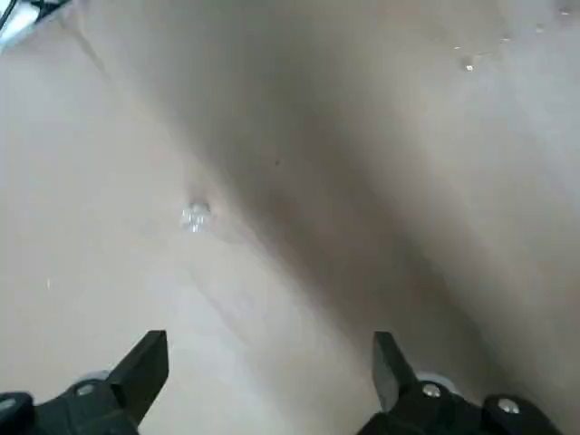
What's the z-distance of the vial at (196, 217) from the camera in inches?
Answer:
18.3
Pixel (217, 246) — depth in inches?
Answer:
18.6
Compute the depth of pixel (496, 207) in camera coordinates. Report lengths in inches.
Answer:
20.5
Quick check: how far is the vial at (196, 217) from pixel (217, 246) in inches?
Answer:
1.8
From the camera, how far is pixel (37, 400) in inches?
Answer:
18.0
